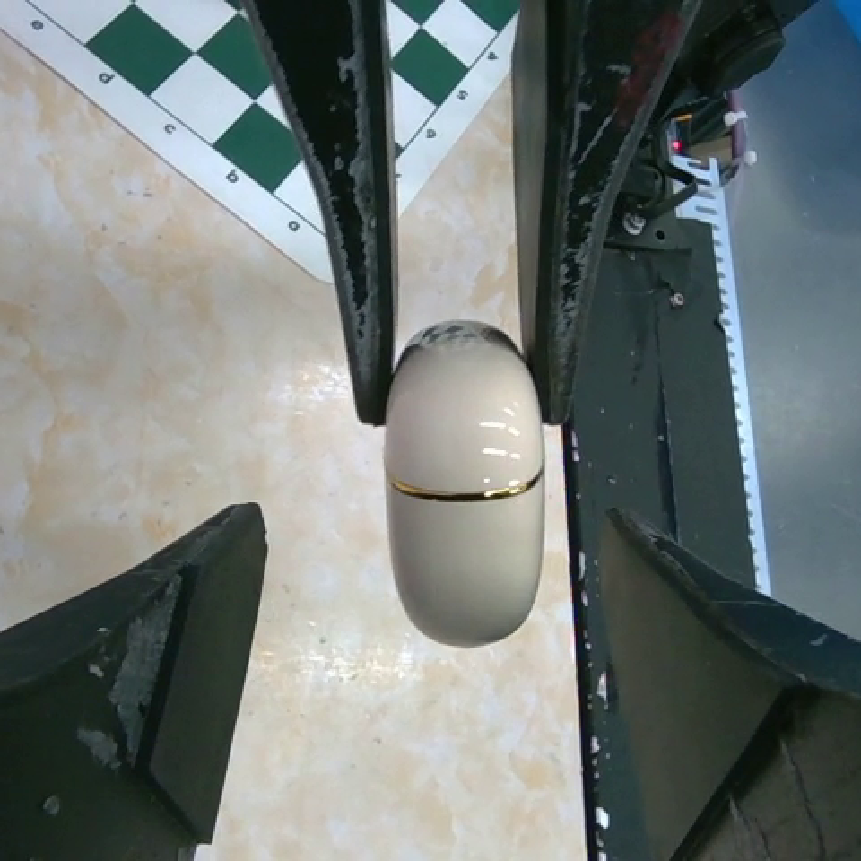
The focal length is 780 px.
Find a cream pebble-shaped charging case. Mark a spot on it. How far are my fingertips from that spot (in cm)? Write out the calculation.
Where the fingertips would meet: at (425, 531), depth ≈ 14.9 cm
Cream pebble-shaped charging case: at (461, 404), depth ≈ 10.5 cm
Ahead = object depth - fingertip depth = 10.5 - 14.9 = -4.4 cm
Right of the fingertips ≈ 0.5 cm
Down from the fingertips ≈ -2.3 cm
Distance = sqrt(ahead^2 + right^2 + down^2) = sqrt((-4.4)^2 + 0.5^2 + (-2.3)^2) = 5.0 cm
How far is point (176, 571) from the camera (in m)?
0.107
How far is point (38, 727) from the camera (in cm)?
6.7
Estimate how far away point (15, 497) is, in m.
0.320
